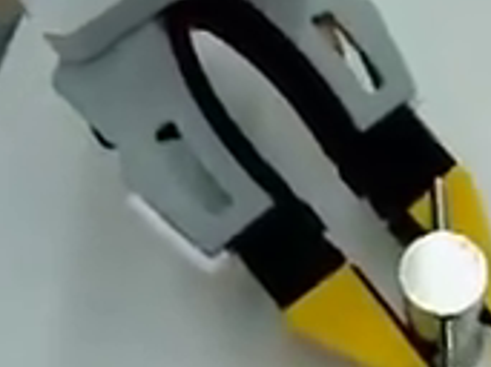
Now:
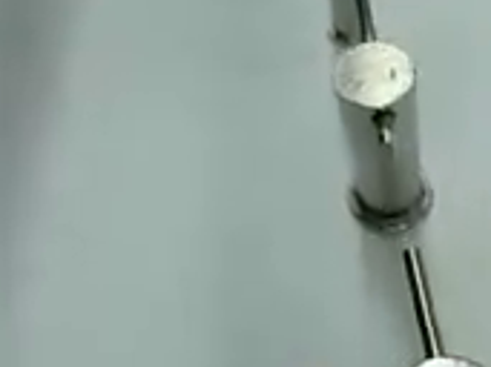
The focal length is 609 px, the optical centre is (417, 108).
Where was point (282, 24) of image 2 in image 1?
out of view
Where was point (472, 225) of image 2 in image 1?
out of view
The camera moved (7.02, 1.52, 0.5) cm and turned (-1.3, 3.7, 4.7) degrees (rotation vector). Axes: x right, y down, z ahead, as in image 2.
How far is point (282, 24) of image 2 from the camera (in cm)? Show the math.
Same point in image 1: out of view, so can't triangulate
Depth by eye ~ 23.7 cm
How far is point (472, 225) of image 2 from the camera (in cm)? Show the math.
Same point in image 1: out of view, so can't triangulate
Depth by eye ~ 18.6 cm
